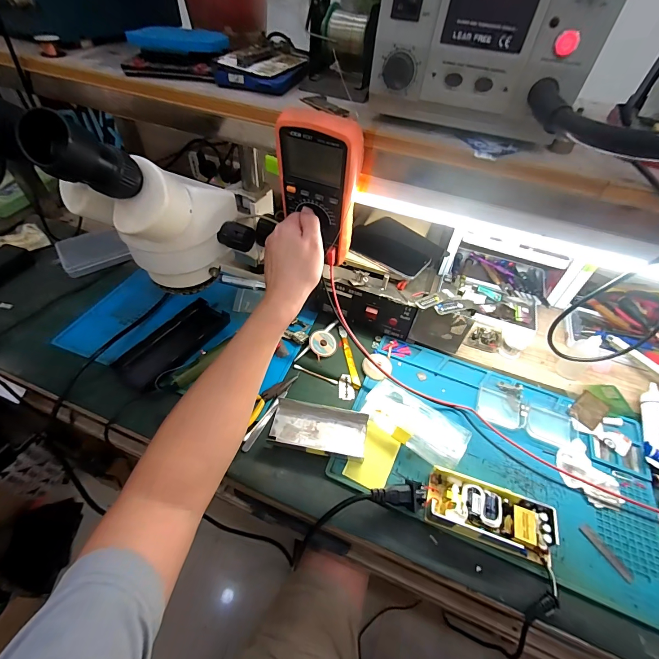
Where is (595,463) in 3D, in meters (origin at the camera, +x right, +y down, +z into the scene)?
(0.349, 0.175, 0.437)

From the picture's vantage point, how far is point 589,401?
0.49m

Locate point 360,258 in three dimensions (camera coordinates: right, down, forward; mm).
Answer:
(48, -111, 521)

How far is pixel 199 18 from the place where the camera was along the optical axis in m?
0.52

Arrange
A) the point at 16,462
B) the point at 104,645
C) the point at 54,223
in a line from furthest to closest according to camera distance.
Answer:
the point at 16,462 > the point at 54,223 > the point at 104,645

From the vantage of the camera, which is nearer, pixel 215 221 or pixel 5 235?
pixel 215 221

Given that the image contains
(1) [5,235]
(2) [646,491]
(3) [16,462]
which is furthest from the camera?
(3) [16,462]

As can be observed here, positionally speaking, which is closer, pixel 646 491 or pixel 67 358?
pixel 646 491

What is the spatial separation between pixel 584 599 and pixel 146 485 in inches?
17.23

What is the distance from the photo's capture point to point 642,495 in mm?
405

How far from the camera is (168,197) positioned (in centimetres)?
30.1

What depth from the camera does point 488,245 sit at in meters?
0.62

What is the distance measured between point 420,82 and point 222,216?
249mm

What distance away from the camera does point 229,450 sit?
334 millimetres

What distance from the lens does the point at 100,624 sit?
202mm

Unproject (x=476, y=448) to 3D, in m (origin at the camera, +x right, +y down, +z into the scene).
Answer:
(0.191, 0.155, 0.434)

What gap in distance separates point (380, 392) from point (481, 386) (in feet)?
0.52

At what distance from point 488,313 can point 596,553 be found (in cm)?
36.8

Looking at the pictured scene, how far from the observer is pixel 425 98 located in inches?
12.95

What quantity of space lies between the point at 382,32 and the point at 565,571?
569mm

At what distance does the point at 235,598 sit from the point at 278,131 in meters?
1.11

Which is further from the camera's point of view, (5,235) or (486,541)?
(5,235)

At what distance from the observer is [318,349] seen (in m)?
0.52
